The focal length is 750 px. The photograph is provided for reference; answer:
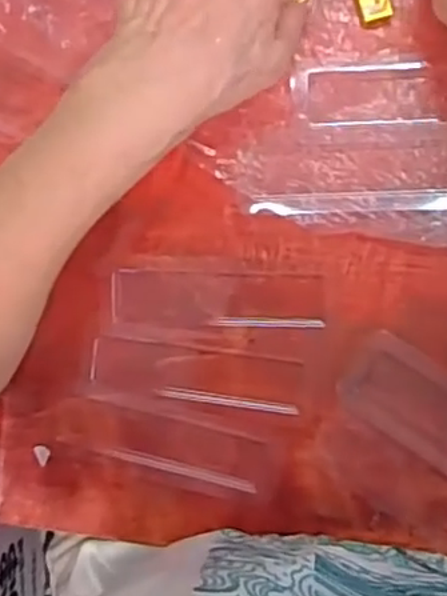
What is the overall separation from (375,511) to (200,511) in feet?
0.34

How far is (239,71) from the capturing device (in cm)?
35.3

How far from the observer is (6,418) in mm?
456

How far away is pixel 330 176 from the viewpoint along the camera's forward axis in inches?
17.00

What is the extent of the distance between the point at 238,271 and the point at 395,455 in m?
0.14

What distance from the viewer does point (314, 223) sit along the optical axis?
43.3cm

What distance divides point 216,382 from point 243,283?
0.06 meters

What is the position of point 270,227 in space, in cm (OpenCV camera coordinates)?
(2.7, -4.1, 43.5)

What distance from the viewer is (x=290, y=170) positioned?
1.420ft

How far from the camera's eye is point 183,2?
34.4cm

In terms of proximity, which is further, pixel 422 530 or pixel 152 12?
pixel 422 530

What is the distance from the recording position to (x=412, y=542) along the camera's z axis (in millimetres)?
444

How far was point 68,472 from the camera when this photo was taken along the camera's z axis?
45.8cm

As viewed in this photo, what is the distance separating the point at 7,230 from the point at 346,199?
0.19m

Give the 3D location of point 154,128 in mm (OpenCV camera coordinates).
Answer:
(-32, -77, 343)

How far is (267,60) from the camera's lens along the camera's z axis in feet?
1.19

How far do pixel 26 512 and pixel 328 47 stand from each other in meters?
0.33

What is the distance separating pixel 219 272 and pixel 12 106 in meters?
0.15

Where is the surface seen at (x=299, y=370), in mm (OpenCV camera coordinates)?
(44, 42, 440)

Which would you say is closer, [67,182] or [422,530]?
[67,182]
